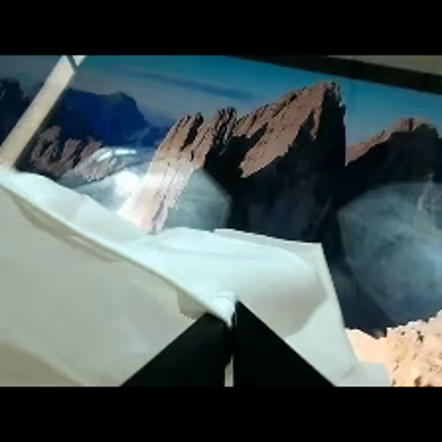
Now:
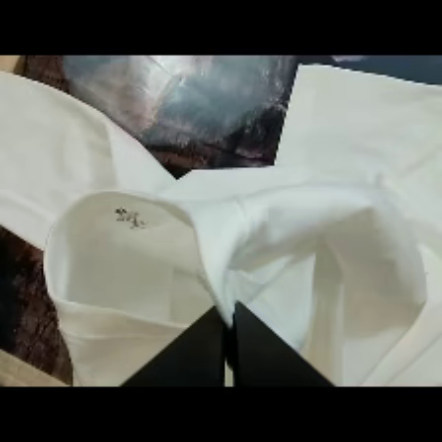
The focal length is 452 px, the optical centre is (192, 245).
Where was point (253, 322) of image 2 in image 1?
on the gripper
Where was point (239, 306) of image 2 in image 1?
on the gripper
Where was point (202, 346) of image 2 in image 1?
on the gripper
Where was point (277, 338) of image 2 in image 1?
on the gripper
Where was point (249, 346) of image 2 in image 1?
on the gripper
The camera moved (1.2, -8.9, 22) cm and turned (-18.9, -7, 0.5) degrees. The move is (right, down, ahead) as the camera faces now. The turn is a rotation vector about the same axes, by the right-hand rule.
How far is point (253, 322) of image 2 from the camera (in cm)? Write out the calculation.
In image 1: it moves with the camera, so can't triangulate
Estimated depth ≈ 14.4 cm
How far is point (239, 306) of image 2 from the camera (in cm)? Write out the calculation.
In image 1: it moves with the camera, so can't triangulate
Estimated depth ≈ 15.8 cm
